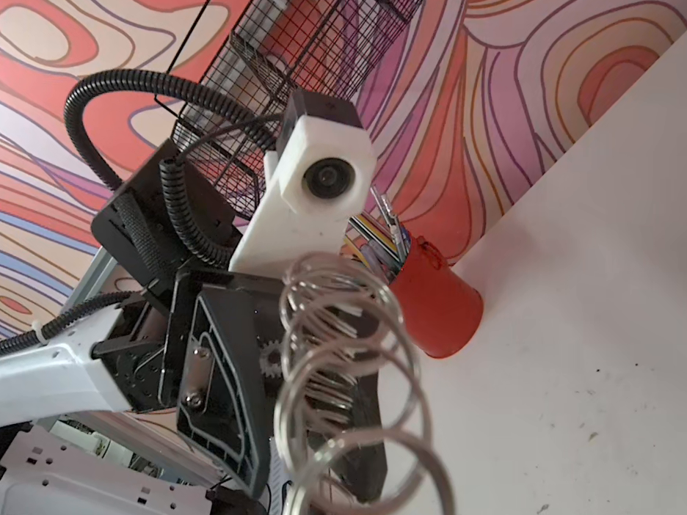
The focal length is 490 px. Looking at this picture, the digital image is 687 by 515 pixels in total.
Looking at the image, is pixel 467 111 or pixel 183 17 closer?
pixel 183 17

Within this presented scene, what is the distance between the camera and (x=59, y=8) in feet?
1.77

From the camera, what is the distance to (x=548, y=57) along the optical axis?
2.052ft

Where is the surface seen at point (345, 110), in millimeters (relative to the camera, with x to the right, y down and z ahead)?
(0, -58, 210)

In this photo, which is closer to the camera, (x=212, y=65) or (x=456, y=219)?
(x=212, y=65)

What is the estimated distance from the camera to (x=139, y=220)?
26.2 centimetres

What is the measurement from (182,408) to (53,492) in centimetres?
30.1

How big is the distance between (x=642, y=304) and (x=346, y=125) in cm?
34.1

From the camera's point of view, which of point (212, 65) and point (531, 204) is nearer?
point (212, 65)

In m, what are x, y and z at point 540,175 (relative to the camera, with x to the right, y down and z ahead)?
(0.259, -0.102, 0.687)

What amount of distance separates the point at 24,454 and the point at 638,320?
53.2 cm

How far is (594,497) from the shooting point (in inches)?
14.42

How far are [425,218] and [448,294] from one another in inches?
6.78

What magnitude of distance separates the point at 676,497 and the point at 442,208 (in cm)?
42.7

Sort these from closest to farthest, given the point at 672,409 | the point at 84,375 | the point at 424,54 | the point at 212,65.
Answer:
the point at 84,375 < the point at 672,409 < the point at 212,65 < the point at 424,54

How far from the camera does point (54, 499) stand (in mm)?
411

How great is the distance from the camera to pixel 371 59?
59.9 centimetres

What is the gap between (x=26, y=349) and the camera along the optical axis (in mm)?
342

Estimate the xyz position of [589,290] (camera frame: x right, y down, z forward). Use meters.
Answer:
(0.223, 0.029, 0.476)

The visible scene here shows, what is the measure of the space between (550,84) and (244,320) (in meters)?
0.57

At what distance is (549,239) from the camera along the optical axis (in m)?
0.56

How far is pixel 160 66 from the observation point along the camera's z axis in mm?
574

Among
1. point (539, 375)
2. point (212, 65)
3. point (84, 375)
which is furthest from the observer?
point (212, 65)
